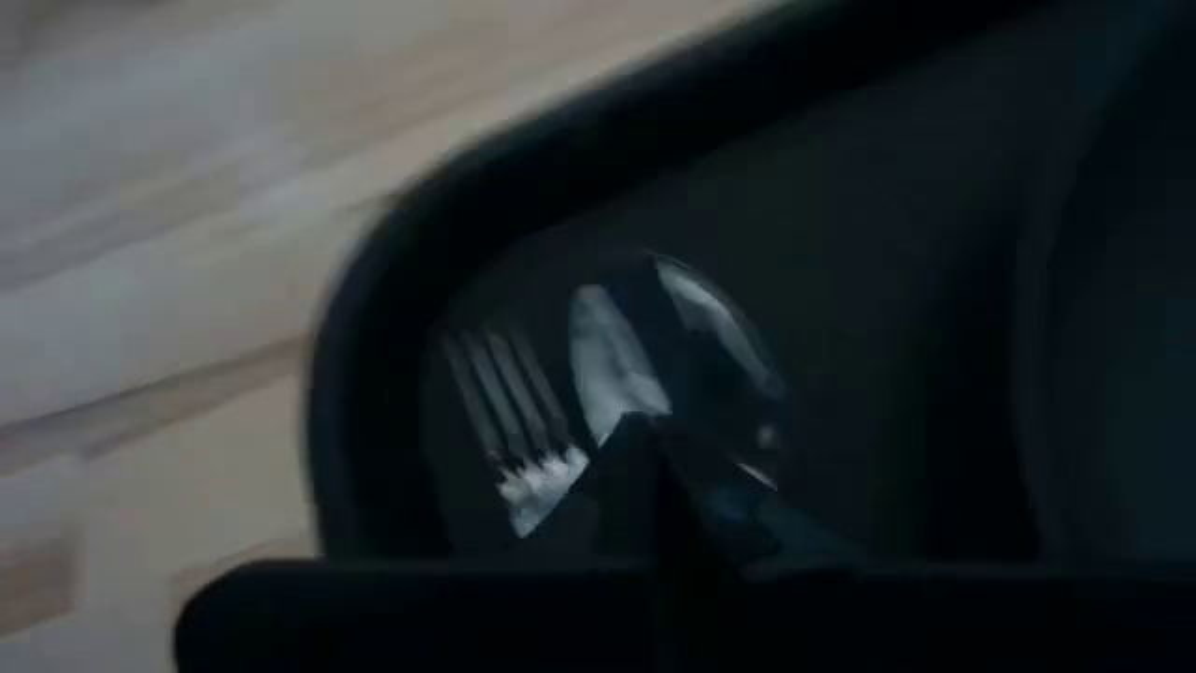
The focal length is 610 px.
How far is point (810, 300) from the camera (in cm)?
15.5
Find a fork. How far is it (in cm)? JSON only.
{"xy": [537, 460], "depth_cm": 15.3}
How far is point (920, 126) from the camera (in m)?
0.166
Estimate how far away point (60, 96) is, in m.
0.235
